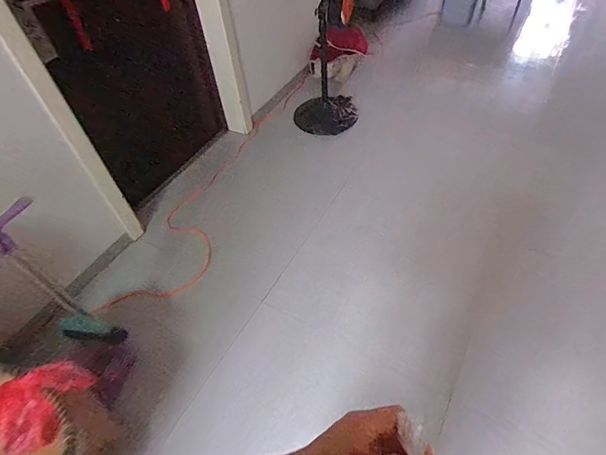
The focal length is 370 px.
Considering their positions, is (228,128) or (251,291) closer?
(251,291)

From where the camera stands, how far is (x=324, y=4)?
6.755ft

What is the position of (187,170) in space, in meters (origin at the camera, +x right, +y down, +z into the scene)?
(-0.695, -0.340, 2.204)

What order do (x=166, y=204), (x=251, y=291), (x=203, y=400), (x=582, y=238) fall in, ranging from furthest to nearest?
1. (x=582, y=238)
2. (x=166, y=204)
3. (x=251, y=291)
4. (x=203, y=400)

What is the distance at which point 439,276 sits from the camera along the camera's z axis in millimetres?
1969

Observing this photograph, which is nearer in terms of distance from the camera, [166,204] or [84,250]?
[84,250]

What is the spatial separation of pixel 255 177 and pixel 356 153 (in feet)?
2.632

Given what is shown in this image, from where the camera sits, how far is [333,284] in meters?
1.838

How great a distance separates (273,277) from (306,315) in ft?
0.768

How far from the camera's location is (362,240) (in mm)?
2087

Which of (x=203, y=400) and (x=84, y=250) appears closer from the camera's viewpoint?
(x=203, y=400)

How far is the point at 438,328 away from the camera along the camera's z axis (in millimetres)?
1754

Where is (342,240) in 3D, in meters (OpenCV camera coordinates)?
(0.215, 0.072, 2.034)

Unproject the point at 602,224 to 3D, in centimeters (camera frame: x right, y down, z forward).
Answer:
(175.6, -1.5, 221.9)

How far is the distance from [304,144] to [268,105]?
380 mm

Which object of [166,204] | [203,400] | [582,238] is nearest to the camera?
[203,400]

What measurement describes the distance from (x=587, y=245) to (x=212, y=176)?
7.380ft

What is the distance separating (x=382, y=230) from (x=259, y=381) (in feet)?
3.366

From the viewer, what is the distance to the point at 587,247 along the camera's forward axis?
222.4 cm

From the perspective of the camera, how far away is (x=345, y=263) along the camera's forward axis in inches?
78.50

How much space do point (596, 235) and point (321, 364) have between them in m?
1.815

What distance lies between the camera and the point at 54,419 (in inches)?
40.11

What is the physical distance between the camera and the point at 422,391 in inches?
66.79
